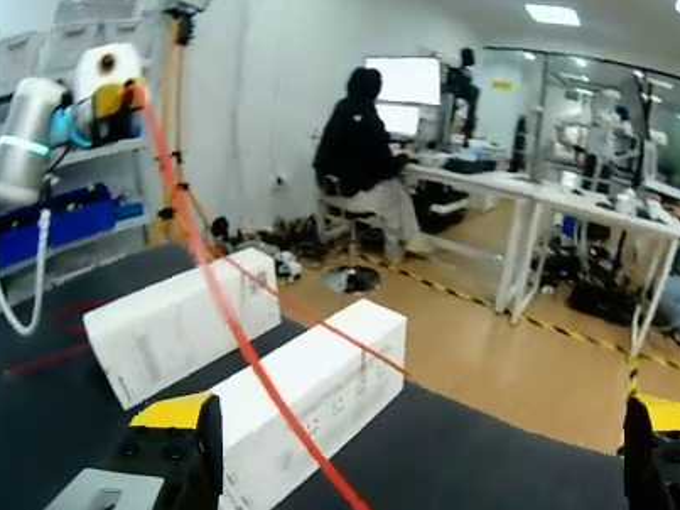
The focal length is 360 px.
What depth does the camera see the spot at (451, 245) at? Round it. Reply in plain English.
The camera sees the spot at (451, 245) at a depth of 237 cm.
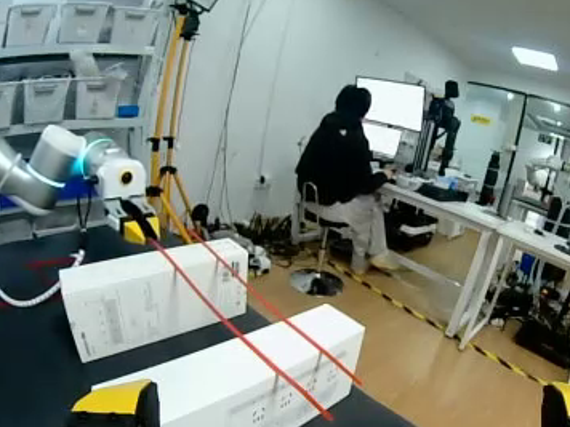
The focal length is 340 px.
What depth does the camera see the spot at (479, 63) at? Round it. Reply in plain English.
The camera sees the spot at (479, 63) at a depth of 458 cm.
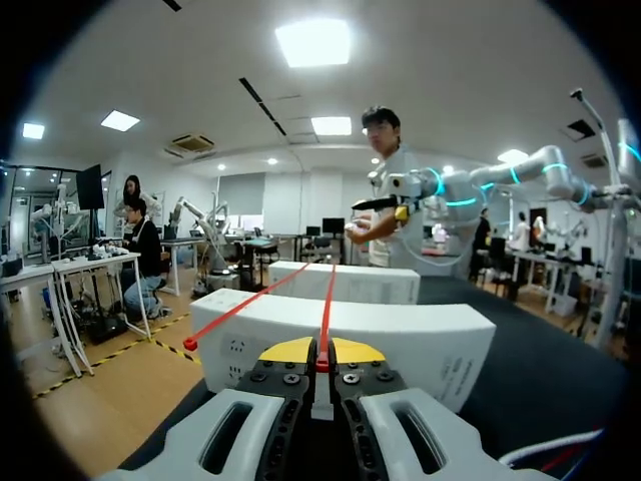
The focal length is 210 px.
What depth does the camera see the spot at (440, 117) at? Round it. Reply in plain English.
The camera sees the spot at (440, 117) at a depth of 231 cm.
